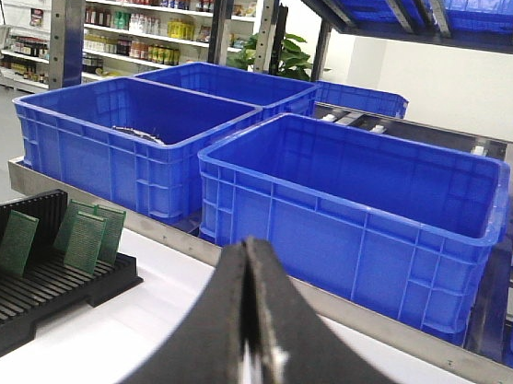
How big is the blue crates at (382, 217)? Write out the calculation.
Actual size ≈ 42.2 cm
Opposite edges: (201, 151), (489, 256)
Size in the image = sqrt((489 - 201)^2 + (256 - 151)^2) = 307 px
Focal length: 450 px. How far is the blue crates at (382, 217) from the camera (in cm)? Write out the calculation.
Depth = focal length * actual size / size in the image = 450 * 42.2 / 307 = 61.9 cm
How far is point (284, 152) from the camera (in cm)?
96.2
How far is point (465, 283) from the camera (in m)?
0.549
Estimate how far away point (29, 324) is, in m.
0.521
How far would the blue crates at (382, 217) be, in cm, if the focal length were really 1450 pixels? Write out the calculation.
Depth = focal length * actual size / size in the image = 1450 * 42.2 / 307 = 199.3 cm
